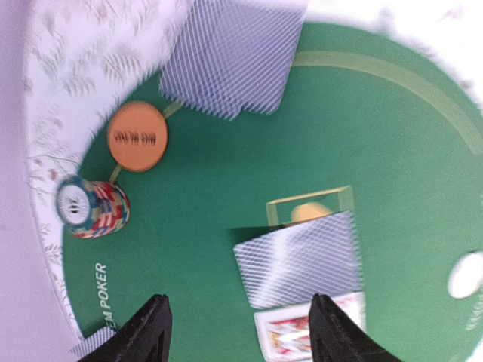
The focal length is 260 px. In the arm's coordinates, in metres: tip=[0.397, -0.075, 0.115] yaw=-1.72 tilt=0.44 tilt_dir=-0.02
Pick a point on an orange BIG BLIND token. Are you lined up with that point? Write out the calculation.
Orange BIG BLIND token: pixel (138, 128)
Spot straight below the gripper: (247, 248)
Error right in the image ≈ -0.082 m
Error up in the image ≈ 0.088 m
Image right, in the arm's axes = (cos(yaw), sin(yaw)) = (cos(-1.72), sin(-1.72)) = (-0.149, -0.989)
Image up, in the arm's axes = (-sin(yaw), cos(yaw)) = (0.989, -0.149)
Move = error right × image right + error up × image up = -0.082 × (-0.149, -0.989) + 0.088 × (0.989, -0.149) = (0.099, 0.068) m
New position = tip + move = (0.397, -0.075) + (0.099, 0.068) = (0.496, -0.007) m
Length of the move = √(0.099² + 0.068²) = 0.120 m
Lined up (within 0.02 m)? 0.120 ≥ 0.02, so no
